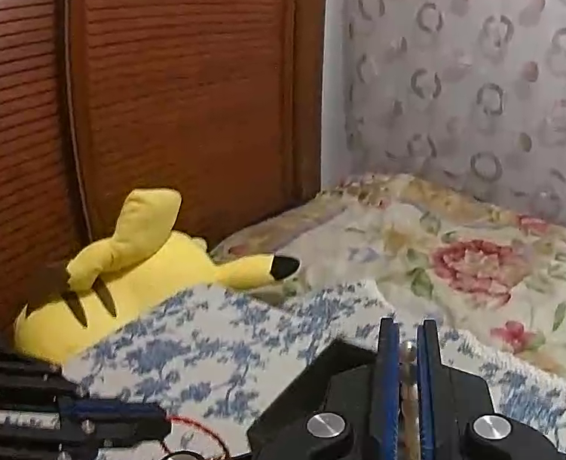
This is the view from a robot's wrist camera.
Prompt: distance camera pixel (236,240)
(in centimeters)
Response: about 118.1 centimeters

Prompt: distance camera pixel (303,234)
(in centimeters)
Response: about 121.7 centimeters

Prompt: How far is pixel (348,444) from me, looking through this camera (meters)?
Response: about 0.078 meters

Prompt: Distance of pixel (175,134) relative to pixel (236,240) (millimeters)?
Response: about 304 millimeters

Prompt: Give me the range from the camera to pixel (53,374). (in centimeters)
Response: about 24.0 centimeters

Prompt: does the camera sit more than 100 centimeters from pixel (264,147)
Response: yes

